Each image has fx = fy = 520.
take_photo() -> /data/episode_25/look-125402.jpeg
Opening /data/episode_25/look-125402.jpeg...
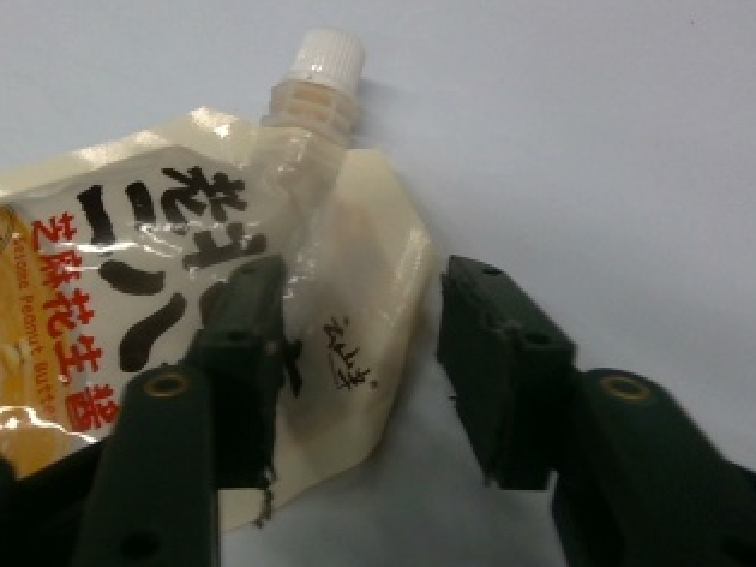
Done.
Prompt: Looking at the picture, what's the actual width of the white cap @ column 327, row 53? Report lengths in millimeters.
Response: 17

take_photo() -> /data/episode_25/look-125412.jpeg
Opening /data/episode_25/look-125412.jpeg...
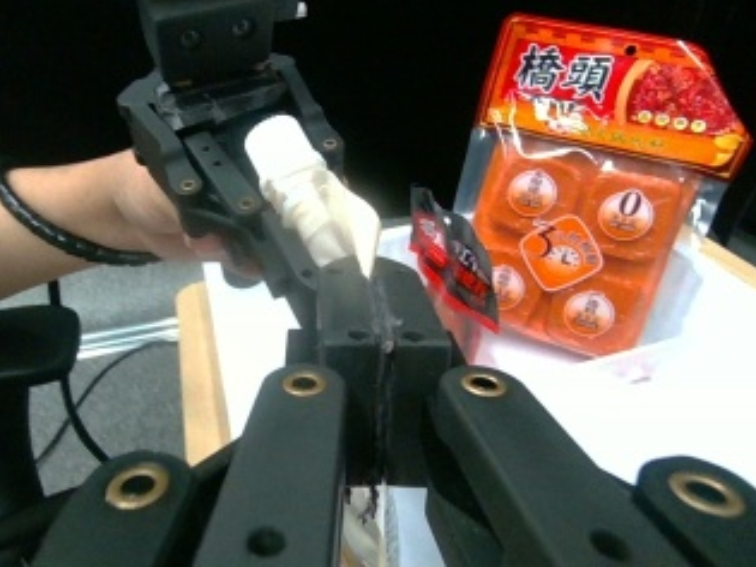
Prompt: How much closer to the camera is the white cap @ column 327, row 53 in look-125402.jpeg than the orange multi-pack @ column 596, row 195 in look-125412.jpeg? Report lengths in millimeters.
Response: 267

